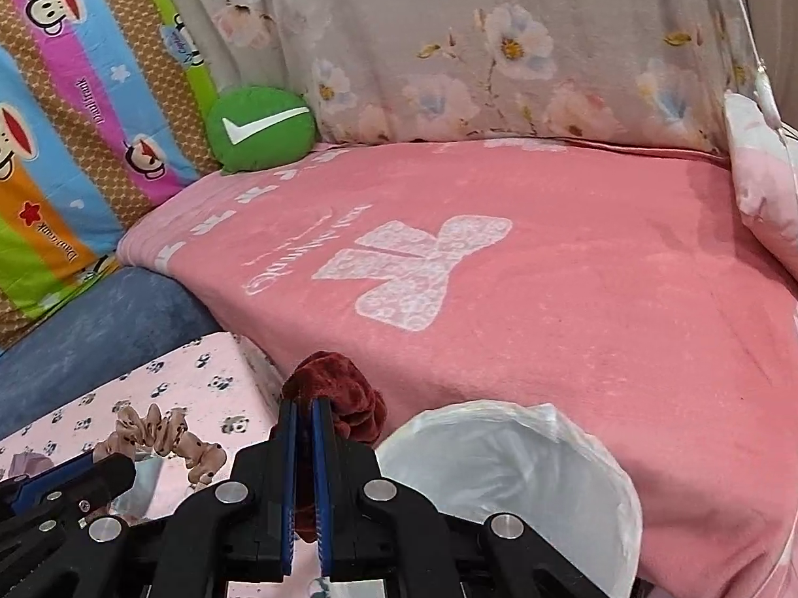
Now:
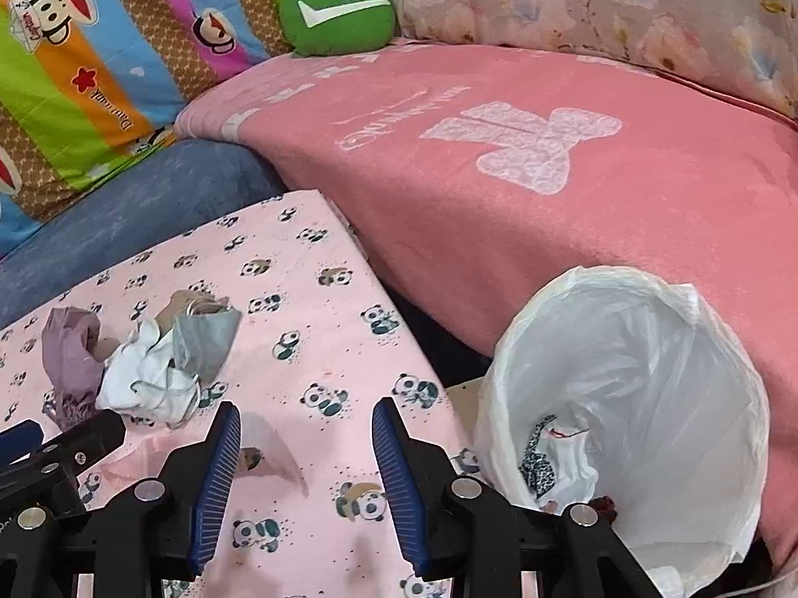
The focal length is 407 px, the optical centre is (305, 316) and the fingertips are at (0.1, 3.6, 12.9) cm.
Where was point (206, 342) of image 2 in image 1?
[134, 487]
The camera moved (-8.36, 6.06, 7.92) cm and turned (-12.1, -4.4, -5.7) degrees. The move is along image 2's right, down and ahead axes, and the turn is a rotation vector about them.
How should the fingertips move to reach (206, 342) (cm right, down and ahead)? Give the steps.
In image 1: (134, 487)
Lens distortion: too large to triangulate
Depth by eye ≈ 36.3 cm
Right of the camera ≈ -9.0 cm
Down from the camera ≈ 2.4 cm
Offset = (right, down, depth) - fingertips = (-9.0, 2.4, 36.3) - (0.1, 3.6, 12.9) = (-9.1, -1.2, 23.4) cm
Would closing now pinch that exact spot? no
